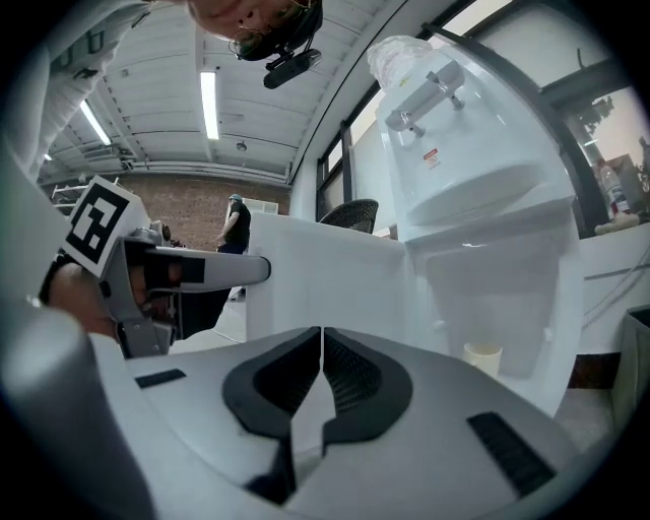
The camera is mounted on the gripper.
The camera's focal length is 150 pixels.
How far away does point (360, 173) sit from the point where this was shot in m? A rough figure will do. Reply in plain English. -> The depth is 1.6 m.
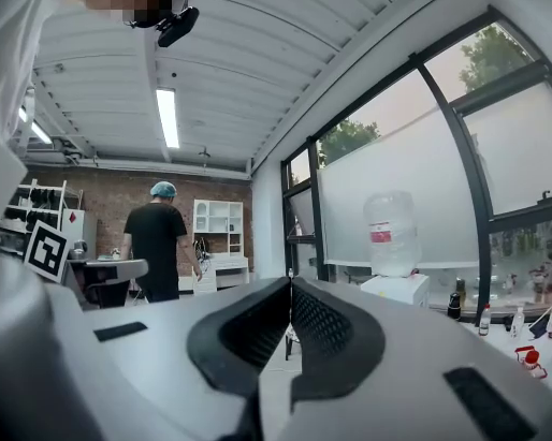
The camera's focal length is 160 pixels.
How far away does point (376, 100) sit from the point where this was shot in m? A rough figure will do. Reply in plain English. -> The depth is 1.2 m.
